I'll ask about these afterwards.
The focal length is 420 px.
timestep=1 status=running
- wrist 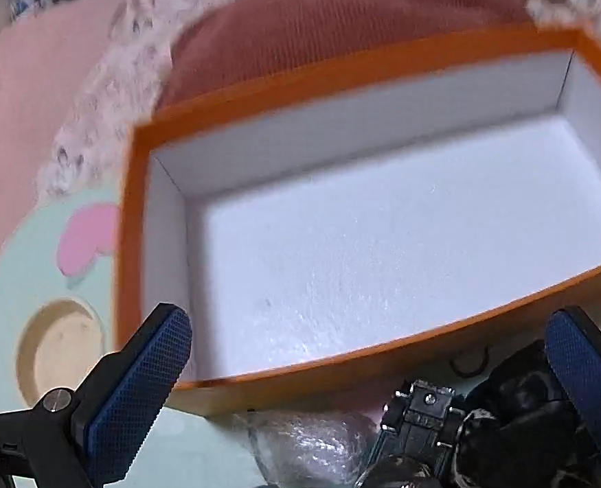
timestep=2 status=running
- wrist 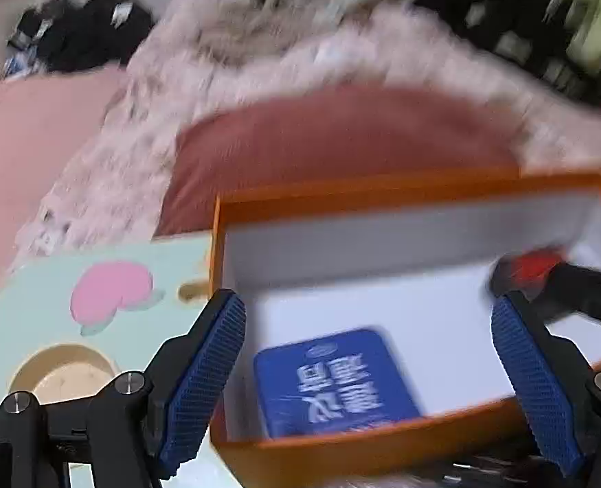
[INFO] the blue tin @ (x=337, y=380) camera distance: 6.7 in.
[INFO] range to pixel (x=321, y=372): 6.8 in.
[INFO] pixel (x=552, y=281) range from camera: 5.5 in.
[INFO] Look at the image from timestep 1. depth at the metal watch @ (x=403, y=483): 5.3 in.
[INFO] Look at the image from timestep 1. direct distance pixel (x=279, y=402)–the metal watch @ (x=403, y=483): 2.5 in.
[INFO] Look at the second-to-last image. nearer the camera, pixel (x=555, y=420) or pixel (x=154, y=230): Pixel (x=555, y=420).
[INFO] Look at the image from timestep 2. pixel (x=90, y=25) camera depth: 37.0 in.
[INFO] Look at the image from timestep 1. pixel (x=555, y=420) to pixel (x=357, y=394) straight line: 3.3 in.
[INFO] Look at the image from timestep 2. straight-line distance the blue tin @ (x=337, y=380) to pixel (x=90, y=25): 45.6 in.
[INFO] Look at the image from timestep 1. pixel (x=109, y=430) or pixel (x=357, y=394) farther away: Pixel (x=357, y=394).
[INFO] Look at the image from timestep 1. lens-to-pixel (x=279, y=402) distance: 7.0 in.
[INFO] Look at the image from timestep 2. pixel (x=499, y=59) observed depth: 37.0 in.
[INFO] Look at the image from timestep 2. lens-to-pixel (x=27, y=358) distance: 7.7 in.
